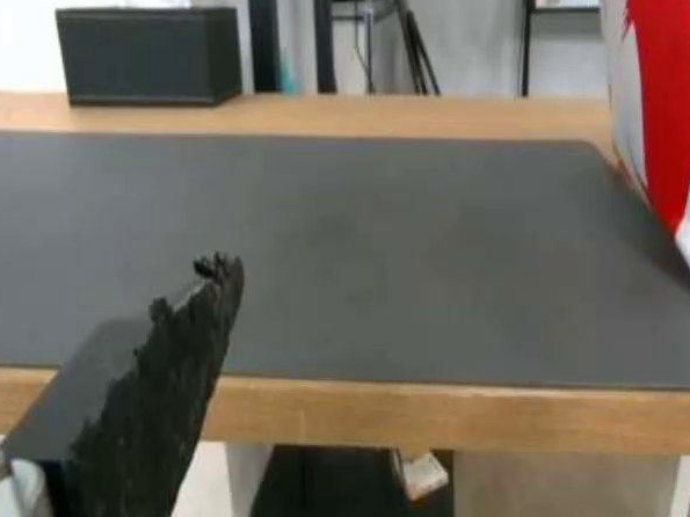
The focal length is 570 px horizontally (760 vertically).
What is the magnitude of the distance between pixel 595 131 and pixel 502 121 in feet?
0.38

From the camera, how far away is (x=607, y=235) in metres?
0.39

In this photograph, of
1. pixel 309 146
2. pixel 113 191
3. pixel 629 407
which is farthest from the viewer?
pixel 309 146

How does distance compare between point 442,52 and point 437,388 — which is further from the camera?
point 442,52

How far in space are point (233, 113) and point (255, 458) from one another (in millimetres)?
693

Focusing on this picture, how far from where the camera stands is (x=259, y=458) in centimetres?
130.3

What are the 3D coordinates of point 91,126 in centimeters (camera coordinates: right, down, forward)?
(-30.1, -11.9, 73.0)

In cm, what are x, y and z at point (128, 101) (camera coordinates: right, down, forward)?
(-29.4, -16.3, 83.0)

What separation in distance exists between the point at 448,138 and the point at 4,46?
74.5 centimetres

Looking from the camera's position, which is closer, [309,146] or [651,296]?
[651,296]

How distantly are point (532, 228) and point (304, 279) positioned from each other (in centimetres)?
17.1

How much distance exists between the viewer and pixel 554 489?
1313 mm

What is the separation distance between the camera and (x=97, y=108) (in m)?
0.83

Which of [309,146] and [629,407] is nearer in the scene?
[629,407]

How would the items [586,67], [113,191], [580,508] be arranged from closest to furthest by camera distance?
1. [113,191]
2. [580,508]
3. [586,67]

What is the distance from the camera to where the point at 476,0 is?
2817 millimetres

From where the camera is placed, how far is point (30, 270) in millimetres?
400

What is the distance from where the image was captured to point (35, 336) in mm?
329

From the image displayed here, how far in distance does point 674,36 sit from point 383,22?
2.45 meters

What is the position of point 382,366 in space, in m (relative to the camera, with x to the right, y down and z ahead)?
(0.019, 0.040, 0.280)

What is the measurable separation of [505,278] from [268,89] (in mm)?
778

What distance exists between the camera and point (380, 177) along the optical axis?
20.36 inches

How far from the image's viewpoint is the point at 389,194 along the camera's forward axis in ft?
1.58
